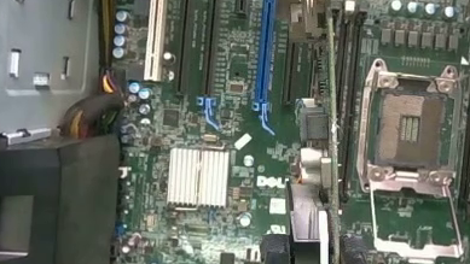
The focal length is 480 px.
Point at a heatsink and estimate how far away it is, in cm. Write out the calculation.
Position in the image: (198, 171)
Endpoints: (168, 176), (227, 179)
Size in the image = √((227 - 168)² + (179 - 176)²) = 59 px
True size ≈ 4.4 cm
Distance from the camera = focal length · true size / size in the image = 480 · 4.4 / 59 = 35.8 cm
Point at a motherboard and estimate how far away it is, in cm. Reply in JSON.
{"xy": [431, 25], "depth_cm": 36.4}
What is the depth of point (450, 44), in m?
0.361
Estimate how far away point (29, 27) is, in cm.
25.3
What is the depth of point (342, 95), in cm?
36.3
